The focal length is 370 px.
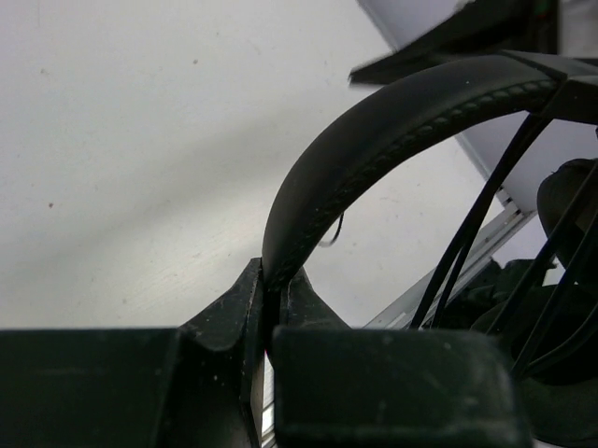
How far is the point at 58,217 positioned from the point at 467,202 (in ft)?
2.14

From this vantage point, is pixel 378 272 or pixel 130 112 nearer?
pixel 130 112

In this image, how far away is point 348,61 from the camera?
682mm

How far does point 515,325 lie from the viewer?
18.1 centimetres

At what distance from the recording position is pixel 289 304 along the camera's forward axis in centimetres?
9.7

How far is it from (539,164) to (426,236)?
0.941 ft

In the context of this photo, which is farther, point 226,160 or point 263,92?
point 263,92

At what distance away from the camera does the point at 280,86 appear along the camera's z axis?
61.2 centimetres

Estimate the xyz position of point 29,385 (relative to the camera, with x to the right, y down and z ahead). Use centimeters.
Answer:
(-2.3, 1.4, 3.2)

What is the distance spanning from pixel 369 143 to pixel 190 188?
1.466ft

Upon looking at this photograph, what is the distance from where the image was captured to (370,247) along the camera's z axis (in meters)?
0.57

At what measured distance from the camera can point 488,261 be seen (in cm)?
64.5

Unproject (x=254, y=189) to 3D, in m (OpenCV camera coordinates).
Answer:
(-0.055, -0.057, 0.540)

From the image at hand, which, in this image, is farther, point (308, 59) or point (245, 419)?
point (308, 59)

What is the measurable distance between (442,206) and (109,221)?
532 millimetres

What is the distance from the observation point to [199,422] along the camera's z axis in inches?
2.08

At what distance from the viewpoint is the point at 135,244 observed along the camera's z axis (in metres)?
0.46

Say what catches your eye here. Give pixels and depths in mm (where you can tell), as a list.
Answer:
- dark earcups (551,373): 166 mm
- cord (472,234)
